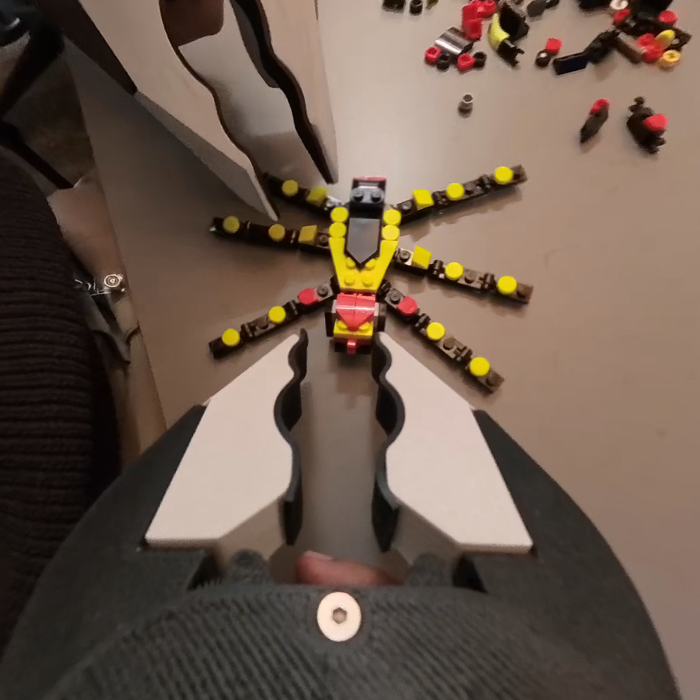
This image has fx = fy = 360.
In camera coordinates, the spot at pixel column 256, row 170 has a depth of 154 mm.
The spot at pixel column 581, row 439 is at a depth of 156 mm.
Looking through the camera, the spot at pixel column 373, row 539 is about 148 mm away.
